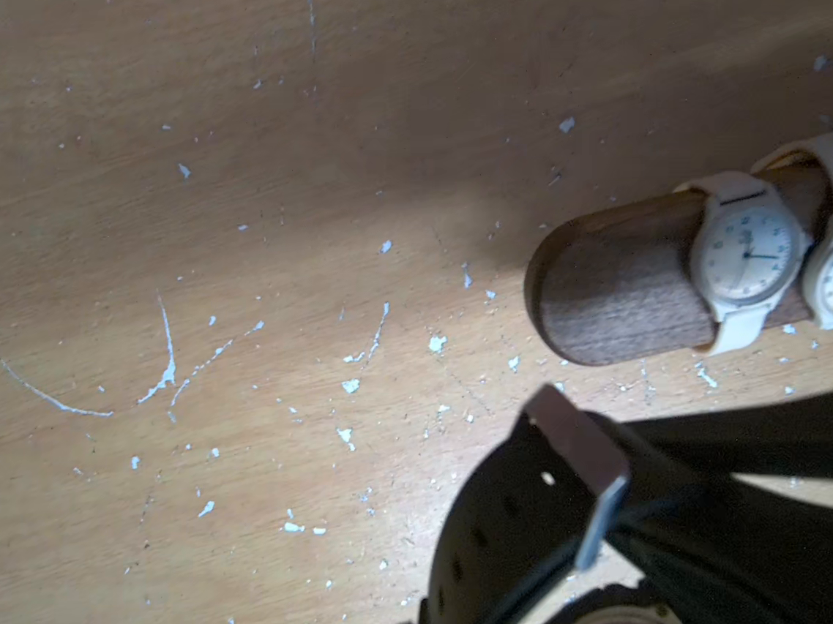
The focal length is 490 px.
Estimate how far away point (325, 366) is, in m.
0.257
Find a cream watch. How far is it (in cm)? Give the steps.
Pixel: (749, 246)
Edge pixels: (690, 269), (809, 244)
Apparent size = √((809 - 690)² + (269 - 244)²) = 122 px
Real size ≈ 3.6 cm
Depth = focal length × real size / apparent size = 490 × 3.6 / 122 = 14.5 cm
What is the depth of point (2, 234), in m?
0.251
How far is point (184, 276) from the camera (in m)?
0.252
